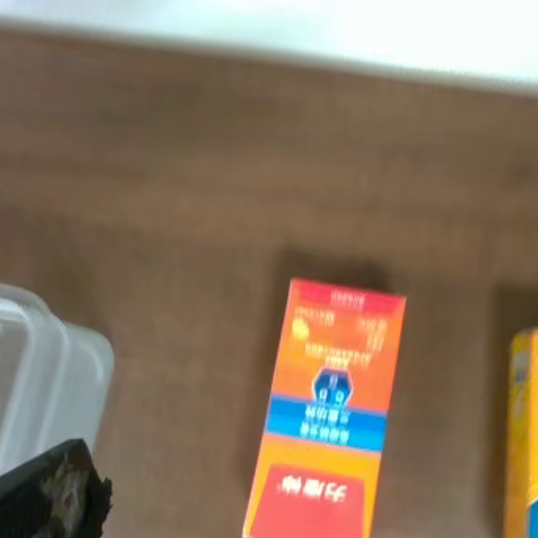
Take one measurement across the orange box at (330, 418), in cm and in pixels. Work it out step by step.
True span: about 6.5 cm
Endpoints: (269, 407), (385, 429)
Span in the image = sqrt((385 - 269)^2 + (429 - 407)^2) = 118 px
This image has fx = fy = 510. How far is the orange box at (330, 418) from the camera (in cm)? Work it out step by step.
Distance from the camera = focal length * true span / span in the image = 510 * 6.5 / 118 = 28.1 cm
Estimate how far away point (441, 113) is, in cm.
36.6
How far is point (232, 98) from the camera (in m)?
0.375
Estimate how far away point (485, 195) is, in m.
0.351
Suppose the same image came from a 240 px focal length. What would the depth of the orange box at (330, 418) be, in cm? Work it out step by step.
Distance from the camera = focal length * true span / span in the image = 240 * 6.5 / 118 = 13.2 cm
